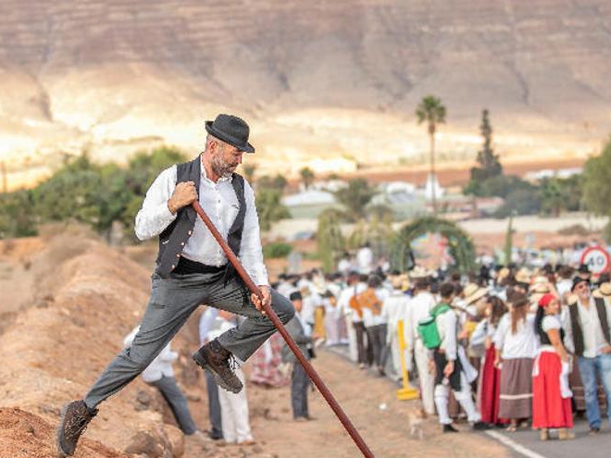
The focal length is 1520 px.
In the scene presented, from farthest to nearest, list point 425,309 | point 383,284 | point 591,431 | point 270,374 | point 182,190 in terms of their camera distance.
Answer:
point 383,284, point 270,374, point 425,309, point 591,431, point 182,190

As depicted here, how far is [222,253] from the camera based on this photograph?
29.3ft

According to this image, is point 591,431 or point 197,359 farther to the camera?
point 591,431

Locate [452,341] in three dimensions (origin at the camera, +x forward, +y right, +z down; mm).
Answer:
(18239, 1762, 1356)

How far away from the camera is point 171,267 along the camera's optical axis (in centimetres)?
883

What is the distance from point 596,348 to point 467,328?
310 centimetres

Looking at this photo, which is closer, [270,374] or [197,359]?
[197,359]

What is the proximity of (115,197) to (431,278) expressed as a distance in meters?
56.5

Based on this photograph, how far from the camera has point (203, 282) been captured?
354 inches

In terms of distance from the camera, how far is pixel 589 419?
667 inches

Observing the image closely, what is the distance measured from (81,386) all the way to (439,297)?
665 centimetres

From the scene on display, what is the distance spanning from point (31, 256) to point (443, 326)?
58.7 metres

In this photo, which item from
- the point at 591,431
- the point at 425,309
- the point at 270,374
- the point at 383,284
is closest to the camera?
the point at 591,431

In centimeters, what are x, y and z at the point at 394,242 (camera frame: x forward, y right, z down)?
(4050, 238, 37)

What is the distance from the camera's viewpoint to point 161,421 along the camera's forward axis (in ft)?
50.6

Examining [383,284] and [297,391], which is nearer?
[297,391]

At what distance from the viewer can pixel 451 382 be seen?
18349 mm

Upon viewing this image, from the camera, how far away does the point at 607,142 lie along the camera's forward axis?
6723 cm

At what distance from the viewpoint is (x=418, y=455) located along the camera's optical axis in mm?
16669

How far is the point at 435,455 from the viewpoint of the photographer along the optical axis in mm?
16604

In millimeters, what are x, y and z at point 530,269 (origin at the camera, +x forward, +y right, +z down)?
(39191, 5822, 1052)

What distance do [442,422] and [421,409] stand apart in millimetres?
1788

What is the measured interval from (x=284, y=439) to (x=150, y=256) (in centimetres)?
5104
